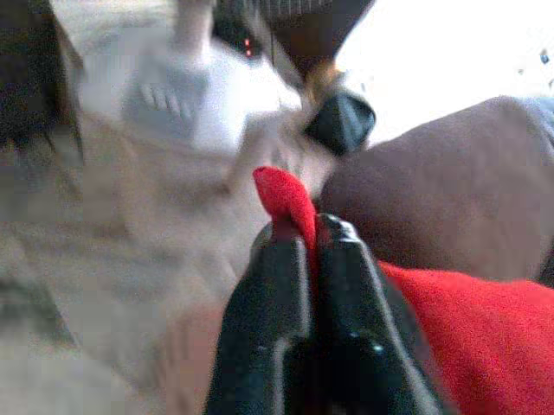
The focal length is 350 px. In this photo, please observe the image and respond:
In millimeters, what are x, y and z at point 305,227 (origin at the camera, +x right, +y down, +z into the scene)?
(6, 5, 79)

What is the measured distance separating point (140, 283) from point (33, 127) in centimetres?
42.8

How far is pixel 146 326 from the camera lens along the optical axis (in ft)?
2.490

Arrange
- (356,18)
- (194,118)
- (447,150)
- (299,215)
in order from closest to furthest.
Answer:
(299,215), (447,150), (194,118), (356,18)

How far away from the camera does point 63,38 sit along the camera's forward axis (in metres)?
0.575

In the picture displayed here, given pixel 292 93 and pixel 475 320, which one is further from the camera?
pixel 292 93

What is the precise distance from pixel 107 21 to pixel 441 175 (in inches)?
23.78

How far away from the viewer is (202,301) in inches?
31.83

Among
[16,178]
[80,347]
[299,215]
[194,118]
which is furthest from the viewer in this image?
[16,178]

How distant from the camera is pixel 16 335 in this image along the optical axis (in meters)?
0.641

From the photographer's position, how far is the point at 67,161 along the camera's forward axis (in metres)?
0.842

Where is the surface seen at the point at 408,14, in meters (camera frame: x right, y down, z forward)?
(0.356, -0.541, 0.970)

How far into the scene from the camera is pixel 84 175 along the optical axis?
2.773 feet

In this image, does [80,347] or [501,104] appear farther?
[80,347]

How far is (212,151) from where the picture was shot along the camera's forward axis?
0.513 meters

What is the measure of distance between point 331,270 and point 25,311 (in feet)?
2.686

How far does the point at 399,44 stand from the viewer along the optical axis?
3.382 feet

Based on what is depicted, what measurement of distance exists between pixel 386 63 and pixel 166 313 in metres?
0.950

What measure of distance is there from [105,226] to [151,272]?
0.158m

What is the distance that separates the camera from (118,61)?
517 millimetres

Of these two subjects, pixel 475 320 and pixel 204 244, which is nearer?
pixel 475 320

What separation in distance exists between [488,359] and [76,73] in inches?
27.69

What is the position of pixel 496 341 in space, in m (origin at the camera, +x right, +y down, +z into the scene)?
(0.051, 0.032, 0.083)
